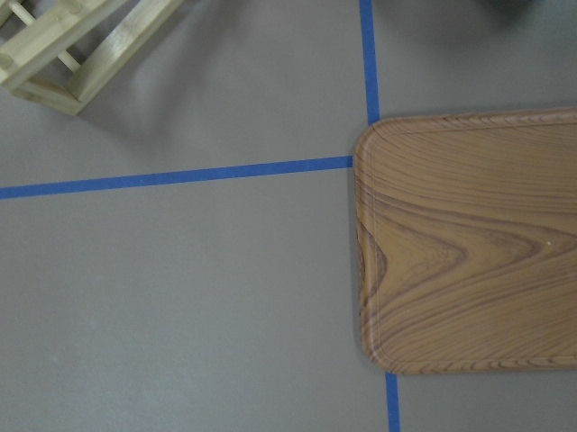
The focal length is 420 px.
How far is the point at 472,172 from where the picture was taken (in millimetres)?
337

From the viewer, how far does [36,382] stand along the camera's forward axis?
1.258 ft

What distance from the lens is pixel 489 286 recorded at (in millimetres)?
343

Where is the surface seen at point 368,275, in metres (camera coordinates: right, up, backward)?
(0.066, -0.048, -0.348)

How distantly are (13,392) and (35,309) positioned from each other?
0.083 meters

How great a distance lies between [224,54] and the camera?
0.355 m

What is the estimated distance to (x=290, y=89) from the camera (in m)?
0.354

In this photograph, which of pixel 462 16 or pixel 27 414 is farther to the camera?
pixel 27 414

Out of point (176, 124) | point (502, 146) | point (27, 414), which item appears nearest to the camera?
point (502, 146)

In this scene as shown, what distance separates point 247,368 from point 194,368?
48 mm

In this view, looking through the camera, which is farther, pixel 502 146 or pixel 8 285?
pixel 8 285

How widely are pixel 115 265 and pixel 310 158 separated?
7.72 inches

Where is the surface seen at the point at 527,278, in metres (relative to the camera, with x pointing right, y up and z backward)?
(0.194, -0.049, -0.340)

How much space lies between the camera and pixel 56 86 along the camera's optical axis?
1.065 feet

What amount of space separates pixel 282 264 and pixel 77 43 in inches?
10.19

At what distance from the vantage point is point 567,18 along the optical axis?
0.335 metres

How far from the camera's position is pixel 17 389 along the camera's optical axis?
384 millimetres

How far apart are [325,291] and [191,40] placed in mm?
243

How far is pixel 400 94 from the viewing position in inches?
13.70

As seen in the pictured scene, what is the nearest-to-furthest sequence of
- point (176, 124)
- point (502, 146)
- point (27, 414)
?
point (502, 146)
point (176, 124)
point (27, 414)

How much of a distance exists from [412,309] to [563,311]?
122 millimetres

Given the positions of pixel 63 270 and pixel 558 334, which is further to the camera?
pixel 63 270

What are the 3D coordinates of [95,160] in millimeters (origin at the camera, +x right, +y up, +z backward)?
(-170, 51, -368)
